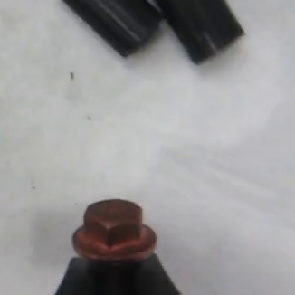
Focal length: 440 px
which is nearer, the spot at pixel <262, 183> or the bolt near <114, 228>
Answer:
bolt near <114, 228>
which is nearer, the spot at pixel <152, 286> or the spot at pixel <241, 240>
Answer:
spot at pixel <152, 286>
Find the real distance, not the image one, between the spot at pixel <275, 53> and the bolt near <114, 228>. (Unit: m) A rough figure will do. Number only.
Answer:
0.12
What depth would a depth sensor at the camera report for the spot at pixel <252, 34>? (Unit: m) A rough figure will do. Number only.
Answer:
0.18
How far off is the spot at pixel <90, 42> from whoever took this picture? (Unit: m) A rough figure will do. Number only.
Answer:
0.18
